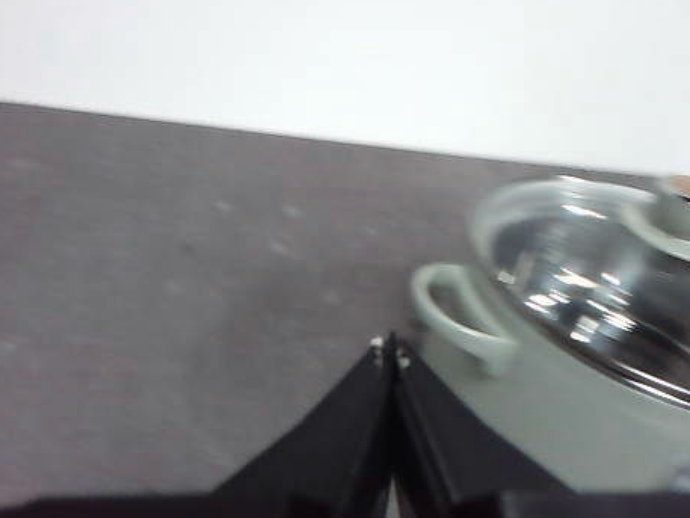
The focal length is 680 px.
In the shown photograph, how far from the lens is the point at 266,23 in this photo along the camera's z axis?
0.75 metres

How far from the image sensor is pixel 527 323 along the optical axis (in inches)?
13.17

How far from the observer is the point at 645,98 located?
0.85 meters

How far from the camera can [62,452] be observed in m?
0.39

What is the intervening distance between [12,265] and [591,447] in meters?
0.42

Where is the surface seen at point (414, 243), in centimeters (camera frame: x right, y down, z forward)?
(6.7, -1.4, 65.4)

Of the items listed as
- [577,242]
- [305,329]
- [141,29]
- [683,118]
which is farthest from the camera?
[683,118]

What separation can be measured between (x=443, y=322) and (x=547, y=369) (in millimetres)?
55

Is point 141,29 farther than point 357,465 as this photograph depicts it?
Yes

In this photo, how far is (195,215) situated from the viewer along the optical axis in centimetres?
62.9

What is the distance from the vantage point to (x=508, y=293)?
34.6 cm

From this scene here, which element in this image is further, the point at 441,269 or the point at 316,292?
the point at 316,292

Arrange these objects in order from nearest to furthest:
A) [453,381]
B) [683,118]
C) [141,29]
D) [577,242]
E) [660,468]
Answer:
[660,468] < [453,381] < [577,242] < [141,29] < [683,118]

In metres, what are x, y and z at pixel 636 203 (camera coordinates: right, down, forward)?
(0.173, -0.033, 0.398)

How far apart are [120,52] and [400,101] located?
320mm

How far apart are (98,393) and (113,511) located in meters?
0.40

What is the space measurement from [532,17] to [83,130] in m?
0.52

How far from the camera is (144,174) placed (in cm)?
67.6

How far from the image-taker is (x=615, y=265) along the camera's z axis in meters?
0.44

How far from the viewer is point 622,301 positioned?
17.85 inches

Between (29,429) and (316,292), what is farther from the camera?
(316,292)

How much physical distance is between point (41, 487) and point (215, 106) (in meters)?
0.51

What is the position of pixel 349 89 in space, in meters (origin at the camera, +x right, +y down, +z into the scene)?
(0.005, -0.201, 0.806)
